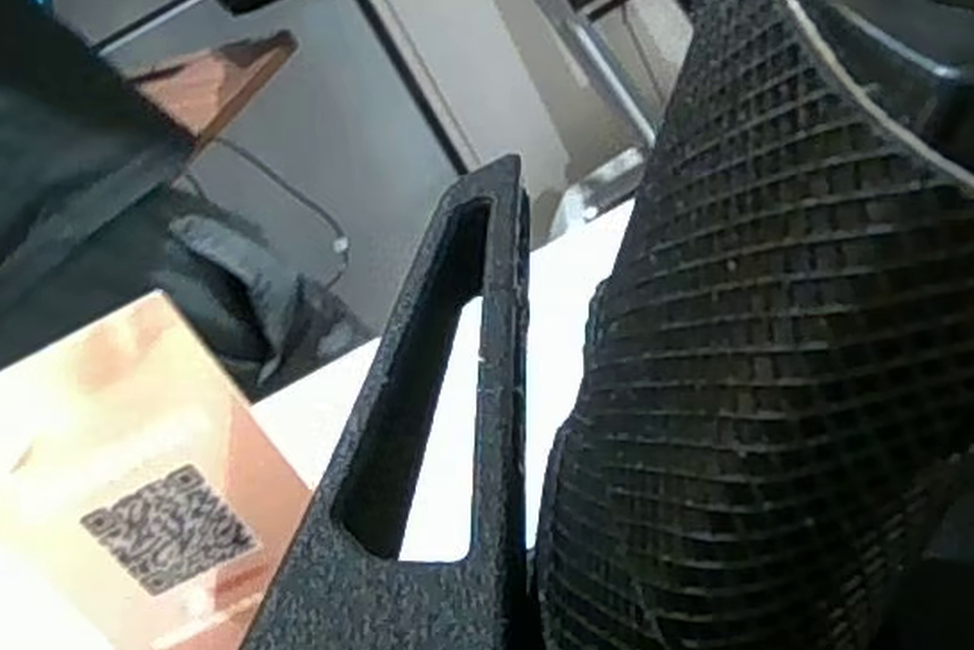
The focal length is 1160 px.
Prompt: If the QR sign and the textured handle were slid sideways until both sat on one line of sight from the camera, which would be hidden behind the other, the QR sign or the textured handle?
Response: the QR sign

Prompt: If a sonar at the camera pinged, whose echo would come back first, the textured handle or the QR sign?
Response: the textured handle

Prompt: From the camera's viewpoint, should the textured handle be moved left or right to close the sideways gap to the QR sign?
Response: left

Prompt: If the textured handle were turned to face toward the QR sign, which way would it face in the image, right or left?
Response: left

